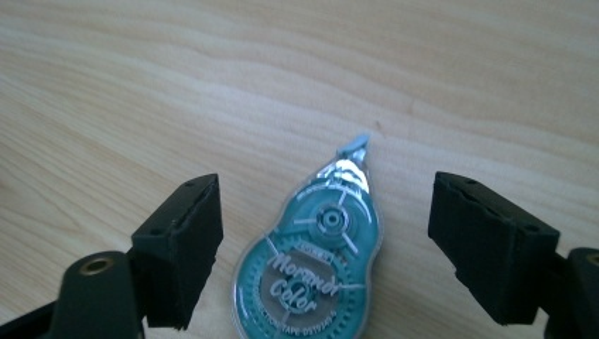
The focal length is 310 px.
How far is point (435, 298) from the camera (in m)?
0.119
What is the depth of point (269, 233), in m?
0.119
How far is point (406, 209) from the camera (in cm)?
13.2
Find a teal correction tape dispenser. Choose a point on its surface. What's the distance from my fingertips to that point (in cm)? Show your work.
Where the fingertips would meet: pixel (323, 187), depth ≈ 11.2 cm
Teal correction tape dispenser: pixel (311, 271), depth ≈ 11.1 cm
Ahead = object depth - fingertip depth = 11.1 - 11.2 = -0.1 cm
Right of the fingertips ≈ -0.4 cm
Down from the fingertips ≈ 3.1 cm
Total distance = sqrt(ahead^2 + right^2 + down^2) = sqrt((-0.1)^2 + (-0.4)^2 + 3.1^2) = 3.1 cm
